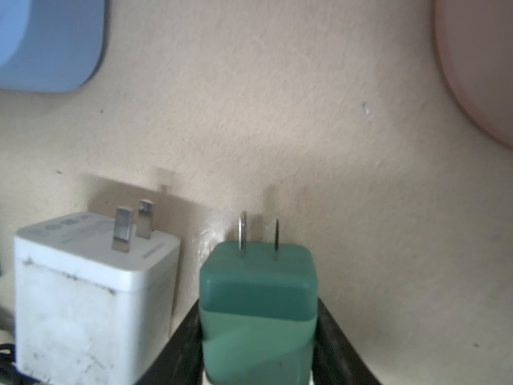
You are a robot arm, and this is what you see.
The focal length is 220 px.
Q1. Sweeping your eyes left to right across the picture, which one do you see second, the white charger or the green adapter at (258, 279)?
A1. the green adapter

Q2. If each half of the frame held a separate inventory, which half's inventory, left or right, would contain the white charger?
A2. left

